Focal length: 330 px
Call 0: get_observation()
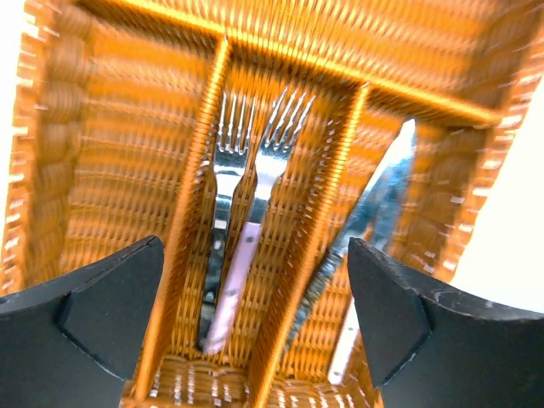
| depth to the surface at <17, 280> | 0.210 m |
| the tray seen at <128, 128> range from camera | 0.238 m |
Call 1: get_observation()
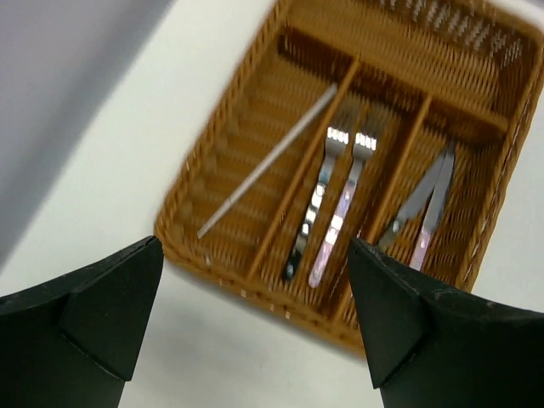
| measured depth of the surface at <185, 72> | 0.395 m |
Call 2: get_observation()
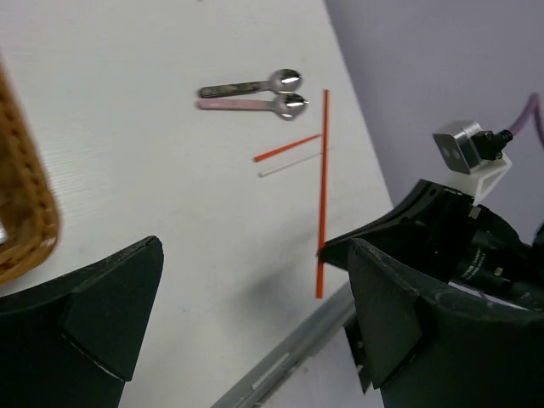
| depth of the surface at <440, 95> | 0.702 m |
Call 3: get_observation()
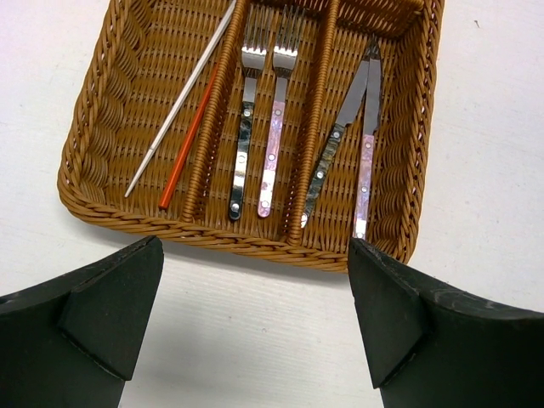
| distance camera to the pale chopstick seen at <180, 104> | 0.324 m |
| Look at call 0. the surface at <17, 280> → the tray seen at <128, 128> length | 0.122 m |
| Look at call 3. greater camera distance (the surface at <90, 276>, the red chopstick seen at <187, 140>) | the red chopstick seen at <187, 140> |
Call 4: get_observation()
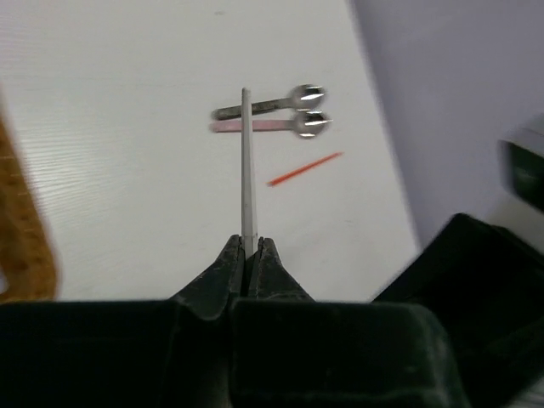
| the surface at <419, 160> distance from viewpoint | 0.746 m |
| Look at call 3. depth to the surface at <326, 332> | 0.322 m |
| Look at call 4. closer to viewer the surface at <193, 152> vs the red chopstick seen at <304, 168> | the surface at <193, 152> |
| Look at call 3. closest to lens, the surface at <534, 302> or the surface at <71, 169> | the surface at <71, 169> |
